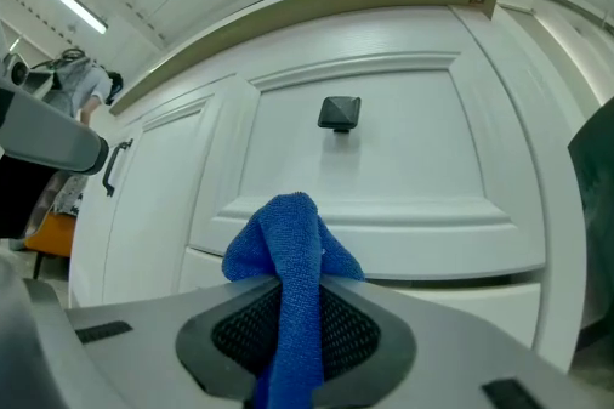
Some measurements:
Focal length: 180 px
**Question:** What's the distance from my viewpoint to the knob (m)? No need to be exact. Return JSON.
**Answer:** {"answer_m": 0.13}

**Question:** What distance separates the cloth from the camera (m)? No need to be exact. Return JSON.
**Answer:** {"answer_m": 0.10}

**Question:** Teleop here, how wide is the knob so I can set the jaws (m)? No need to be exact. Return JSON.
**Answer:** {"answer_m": 0.03}

